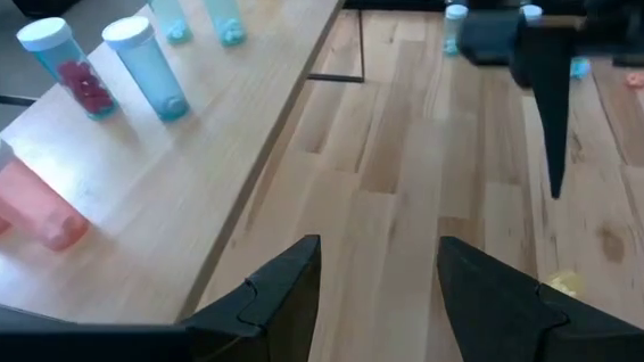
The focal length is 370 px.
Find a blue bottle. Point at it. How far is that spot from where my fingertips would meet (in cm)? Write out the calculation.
Where the fingertips would meet: pixel (387, 254), depth: about 11.0 cm
Blue bottle: pixel (220, 0), depth: about 27.9 cm
Forward = object depth - fingertip depth = 27.9 - 11.0 = 16.9 cm
Right of the fingertips: about -11.1 cm
Down from the fingertips: about -16.3 cm
Distance = sqrt(forward^2 + right^2 + down^2) = sqrt(16.9^2 + (-11.1)^2 + (-16.3)^2) = 26.0 cm
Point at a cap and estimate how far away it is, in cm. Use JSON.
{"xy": [46, 33], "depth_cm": 21.4}
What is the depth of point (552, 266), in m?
0.315
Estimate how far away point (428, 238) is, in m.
0.342
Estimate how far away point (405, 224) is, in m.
0.352
